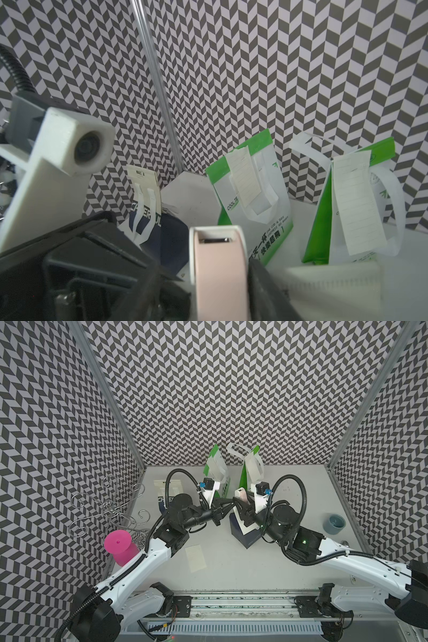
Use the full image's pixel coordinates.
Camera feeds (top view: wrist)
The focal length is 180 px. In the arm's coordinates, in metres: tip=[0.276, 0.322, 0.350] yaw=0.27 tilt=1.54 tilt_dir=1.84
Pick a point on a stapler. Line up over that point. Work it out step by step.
Stapler: at (220, 263)
Where the gripper would land: (195, 270)
Gap right in the picture ≈ 0.014 m
Gap up in the picture ≈ -0.008 m (measured parallel to the ground, though from here the point appears above the landing spot)
Picture right, in the arm's axes = (cos(yaw), sin(yaw)) = (cos(0.27), sin(0.27)) = (0.964, 0.267)
Picture up, in the arm's axes = (-sin(yaw), cos(yaw)) = (-0.267, 0.964)
Move = gap right × picture right + gap up × picture up = 0.014 × (0.964, 0.267) + (-0.008) × (-0.267, 0.964) = (0.016, -0.004) m
Goal = tip + move = (0.276, 0.322) + (0.016, -0.004) = (0.292, 0.318) m
Length of the move = √(0.016² + (-0.004)²) = 0.016 m
Lined up already (within 0.02 m)? 0.016 < 0.02, so yes
